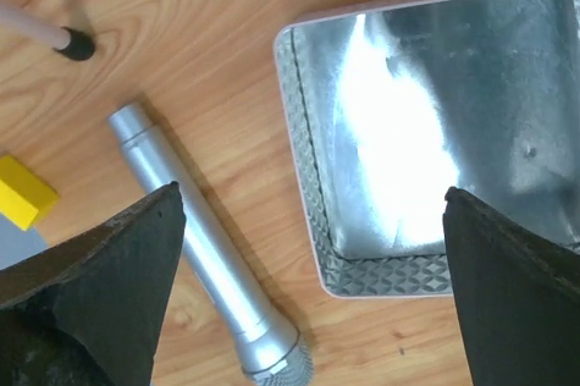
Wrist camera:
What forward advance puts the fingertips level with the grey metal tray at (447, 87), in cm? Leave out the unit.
14.5
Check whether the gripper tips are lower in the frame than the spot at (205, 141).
yes
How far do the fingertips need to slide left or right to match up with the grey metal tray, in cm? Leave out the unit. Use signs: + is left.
-7.9
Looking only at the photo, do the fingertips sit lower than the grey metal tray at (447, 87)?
yes
